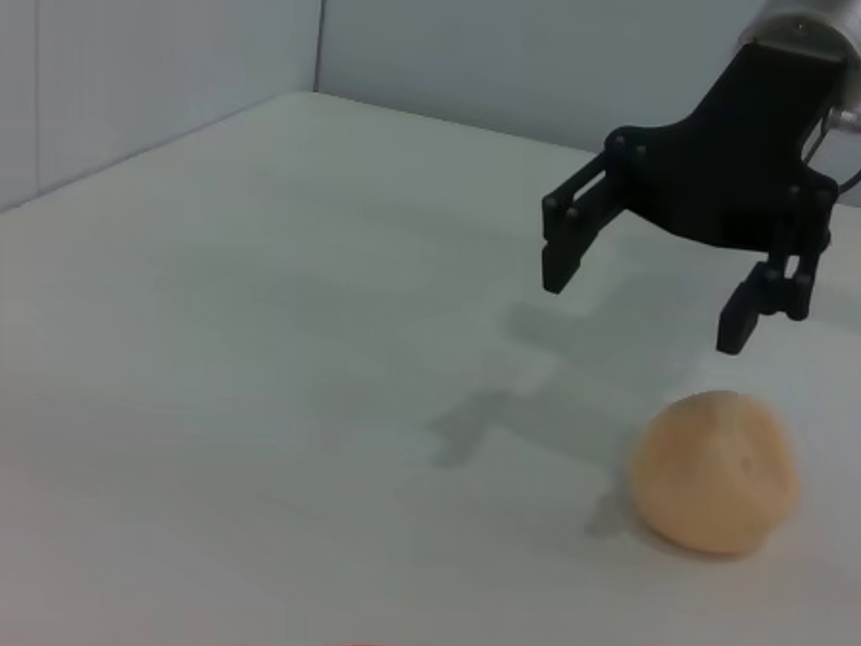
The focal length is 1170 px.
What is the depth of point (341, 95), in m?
1.00
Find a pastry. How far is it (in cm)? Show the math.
Position in the image: (717, 473)
Endpoints: (629, 473), (796, 473)
Apparent span = 796 - 629 = 167 px
True span ≈ 6.2 cm
Depth = focal length · true span / apparent span = 1170 · 6.2 / 167 = 43.4 cm
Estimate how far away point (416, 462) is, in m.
0.47
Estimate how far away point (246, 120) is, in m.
0.88
